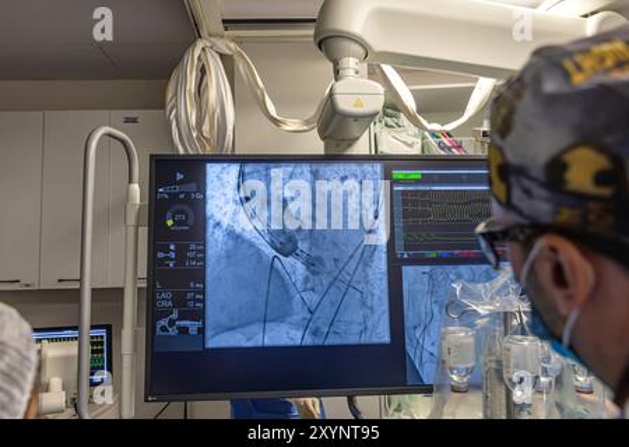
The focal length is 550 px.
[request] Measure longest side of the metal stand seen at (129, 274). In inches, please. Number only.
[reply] 32.4
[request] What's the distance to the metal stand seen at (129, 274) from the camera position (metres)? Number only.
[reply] 1.609
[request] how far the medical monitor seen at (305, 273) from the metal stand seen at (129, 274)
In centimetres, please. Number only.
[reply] 51.8
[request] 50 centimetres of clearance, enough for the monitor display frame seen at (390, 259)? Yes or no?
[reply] No.
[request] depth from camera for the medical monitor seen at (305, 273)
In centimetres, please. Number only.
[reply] 165.2
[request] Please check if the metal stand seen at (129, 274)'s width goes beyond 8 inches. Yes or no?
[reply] No.
